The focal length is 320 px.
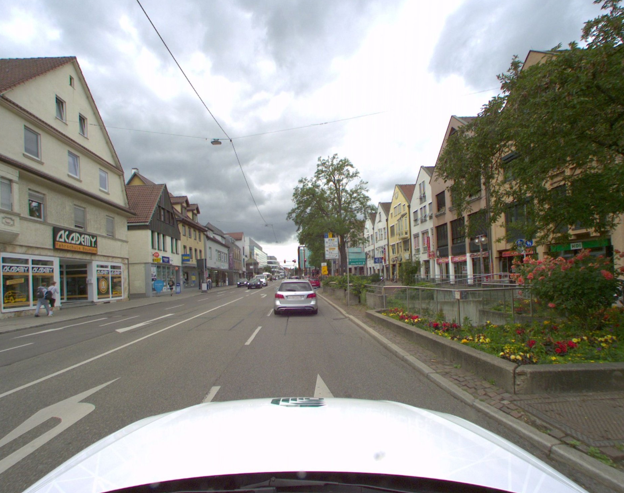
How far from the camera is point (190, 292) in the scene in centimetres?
3711

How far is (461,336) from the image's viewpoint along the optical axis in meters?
6.26

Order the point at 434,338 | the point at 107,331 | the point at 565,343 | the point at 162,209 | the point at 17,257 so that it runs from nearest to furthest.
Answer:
the point at 565,343
the point at 434,338
the point at 107,331
the point at 17,257
the point at 162,209

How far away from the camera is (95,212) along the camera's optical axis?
21523 mm

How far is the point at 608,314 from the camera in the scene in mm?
7649

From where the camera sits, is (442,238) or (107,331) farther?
(442,238)

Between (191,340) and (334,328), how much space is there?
4162 millimetres

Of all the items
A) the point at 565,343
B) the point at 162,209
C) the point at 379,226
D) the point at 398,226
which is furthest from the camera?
the point at 379,226

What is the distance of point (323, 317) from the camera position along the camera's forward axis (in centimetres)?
1251

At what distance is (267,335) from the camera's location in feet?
28.1

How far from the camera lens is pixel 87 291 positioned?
24.4 meters

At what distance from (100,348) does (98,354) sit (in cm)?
90

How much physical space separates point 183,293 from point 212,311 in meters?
24.7

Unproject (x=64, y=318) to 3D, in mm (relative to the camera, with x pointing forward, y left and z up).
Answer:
(13870, 11336, -3242)

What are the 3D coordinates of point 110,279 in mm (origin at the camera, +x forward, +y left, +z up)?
(22582, 14732, -2403)

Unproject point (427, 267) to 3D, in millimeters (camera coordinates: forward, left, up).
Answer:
(50803, -17586, -3396)

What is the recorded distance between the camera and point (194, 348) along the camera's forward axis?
6814mm

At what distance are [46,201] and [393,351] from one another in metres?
20.0

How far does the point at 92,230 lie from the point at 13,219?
6.72 meters

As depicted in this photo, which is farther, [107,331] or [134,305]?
[134,305]

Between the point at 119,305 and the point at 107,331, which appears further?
the point at 119,305

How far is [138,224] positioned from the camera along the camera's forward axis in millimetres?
29297

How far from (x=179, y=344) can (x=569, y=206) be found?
7934 mm
